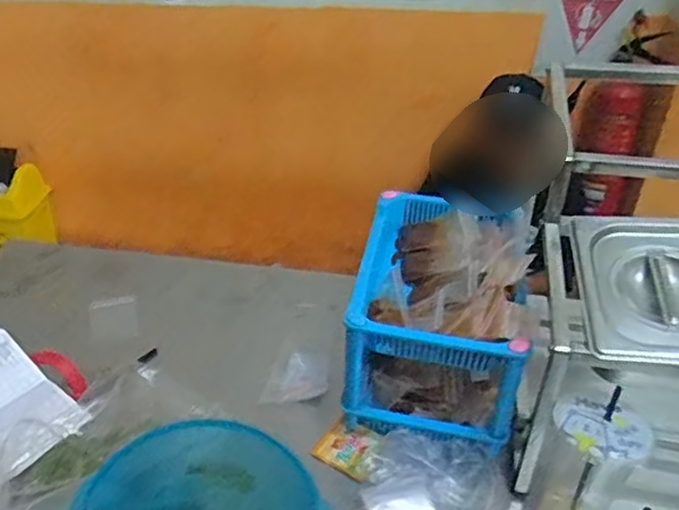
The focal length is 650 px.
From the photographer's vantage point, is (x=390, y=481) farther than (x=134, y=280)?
No

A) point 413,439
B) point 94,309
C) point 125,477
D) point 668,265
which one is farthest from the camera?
point 94,309

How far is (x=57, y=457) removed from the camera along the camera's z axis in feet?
2.366

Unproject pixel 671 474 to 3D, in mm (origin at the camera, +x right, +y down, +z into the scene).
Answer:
(385, 257, 829)

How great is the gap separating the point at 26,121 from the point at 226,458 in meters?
2.104

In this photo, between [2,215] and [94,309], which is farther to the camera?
[2,215]

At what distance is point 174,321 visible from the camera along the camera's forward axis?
1.138 metres

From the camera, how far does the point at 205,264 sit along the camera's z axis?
1135 mm

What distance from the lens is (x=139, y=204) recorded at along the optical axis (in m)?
2.534

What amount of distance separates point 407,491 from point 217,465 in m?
0.229

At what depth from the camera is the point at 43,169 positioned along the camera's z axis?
100.06 inches

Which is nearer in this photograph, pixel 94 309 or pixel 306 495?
pixel 306 495

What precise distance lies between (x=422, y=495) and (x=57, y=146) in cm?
217.2

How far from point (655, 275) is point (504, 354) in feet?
0.560

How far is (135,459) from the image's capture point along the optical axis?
25.51 inches

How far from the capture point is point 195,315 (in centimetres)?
113.6

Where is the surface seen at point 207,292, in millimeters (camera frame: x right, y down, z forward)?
(-233, 67, 1132)

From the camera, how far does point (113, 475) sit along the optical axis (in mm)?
637

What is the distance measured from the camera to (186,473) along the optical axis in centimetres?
67.0

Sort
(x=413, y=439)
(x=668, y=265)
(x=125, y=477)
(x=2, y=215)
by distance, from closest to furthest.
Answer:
1. (x=125, y=477)
2. (x=668, y=265)
3. (x=413, y=439)
4. (x=2, y=215)

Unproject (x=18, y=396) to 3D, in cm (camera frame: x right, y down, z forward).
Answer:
(-41.1, 18.1, 79.8)

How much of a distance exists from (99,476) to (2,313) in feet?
2.311

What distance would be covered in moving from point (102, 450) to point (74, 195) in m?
2.102
